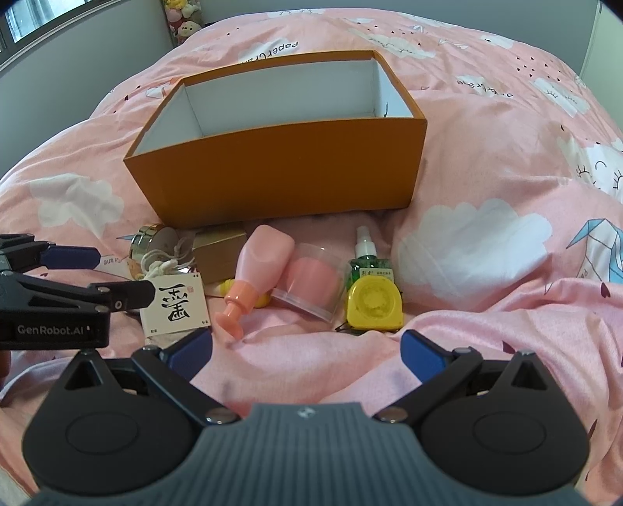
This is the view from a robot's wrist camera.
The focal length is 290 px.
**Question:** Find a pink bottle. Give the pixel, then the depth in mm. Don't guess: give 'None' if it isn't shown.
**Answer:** (x=256, y=268), 248 mm

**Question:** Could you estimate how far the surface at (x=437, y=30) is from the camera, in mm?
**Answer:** It's about 743 mm away.

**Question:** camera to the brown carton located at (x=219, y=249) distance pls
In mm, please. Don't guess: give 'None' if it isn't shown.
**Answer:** Its depth is about 283 mm.

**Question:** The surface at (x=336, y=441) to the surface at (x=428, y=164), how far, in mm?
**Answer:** Roughly 308 mm in a straight line.

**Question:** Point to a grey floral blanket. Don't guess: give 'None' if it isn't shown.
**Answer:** None

